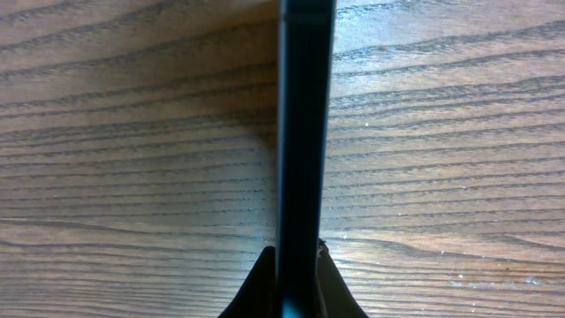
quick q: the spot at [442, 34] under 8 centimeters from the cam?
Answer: no
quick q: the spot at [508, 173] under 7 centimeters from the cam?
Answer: no
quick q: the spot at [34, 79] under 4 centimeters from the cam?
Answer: no
